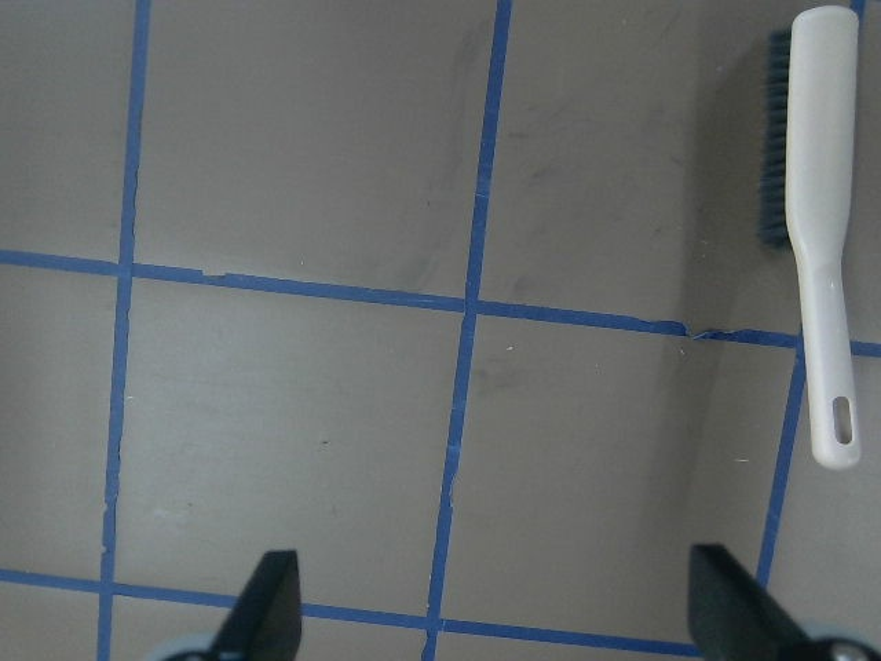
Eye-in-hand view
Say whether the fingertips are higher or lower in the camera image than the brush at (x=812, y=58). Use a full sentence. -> In the camera image, the fingertips appear lower than the brush at (x=812, y=58).
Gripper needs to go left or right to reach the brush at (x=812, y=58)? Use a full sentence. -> To bring the tool in line with the brush at (x=812, y=58), nudge it right.
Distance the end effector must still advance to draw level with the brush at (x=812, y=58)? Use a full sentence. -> Counting only the direction the gripper points, the brush at (x=812, y=58) is ahead of the jaw tips by 9.4 inches.
